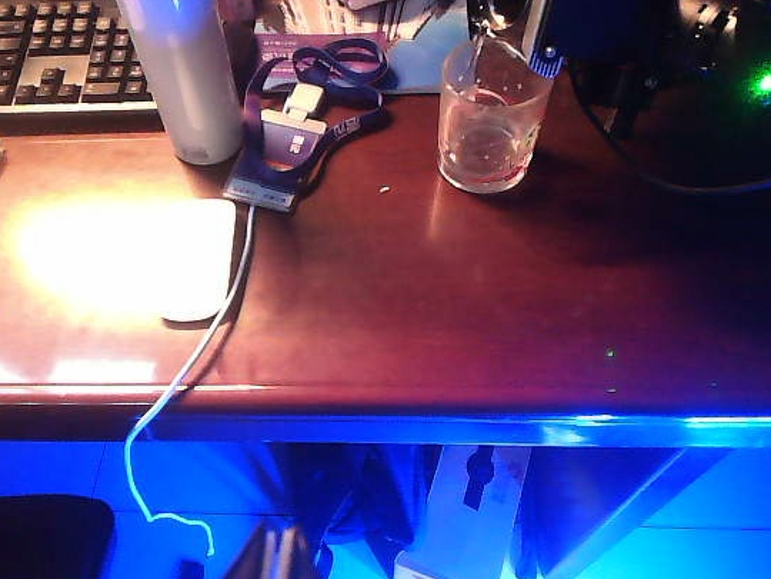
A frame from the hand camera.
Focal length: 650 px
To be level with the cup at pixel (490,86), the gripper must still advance 43.2 cm.
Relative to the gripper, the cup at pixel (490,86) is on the right.
